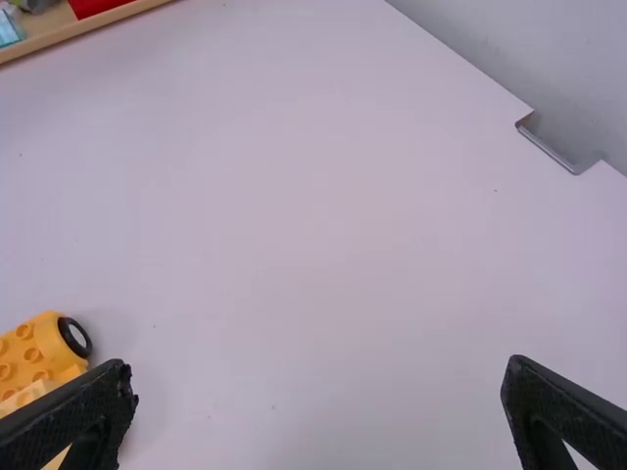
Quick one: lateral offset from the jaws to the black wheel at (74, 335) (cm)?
14.3 centimeters to the left
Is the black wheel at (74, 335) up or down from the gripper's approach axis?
down
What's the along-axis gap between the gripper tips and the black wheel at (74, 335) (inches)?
4.2 inches
